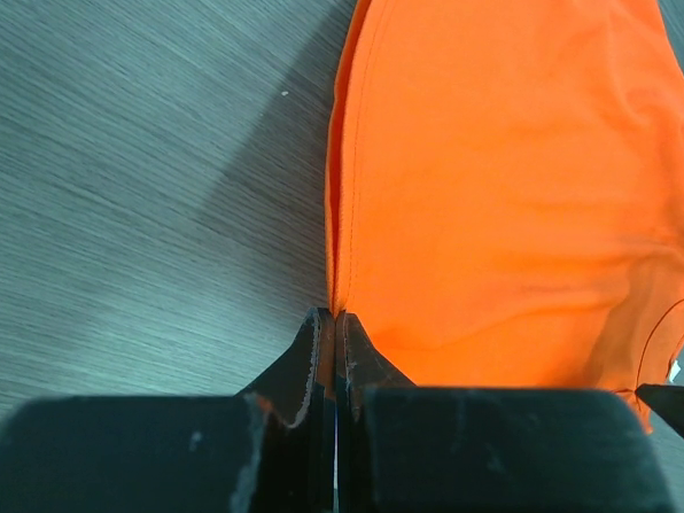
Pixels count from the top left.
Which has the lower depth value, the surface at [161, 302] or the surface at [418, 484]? the surface at [418, 484]
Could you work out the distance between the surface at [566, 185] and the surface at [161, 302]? 315 mm
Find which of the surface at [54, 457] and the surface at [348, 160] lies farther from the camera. the surface at [348, 160]
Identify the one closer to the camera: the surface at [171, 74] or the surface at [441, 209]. the surface at [171, 74]
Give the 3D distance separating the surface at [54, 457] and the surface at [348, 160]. 235 mm
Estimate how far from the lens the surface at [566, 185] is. 362 mm
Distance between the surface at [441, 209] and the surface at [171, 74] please 182 mm
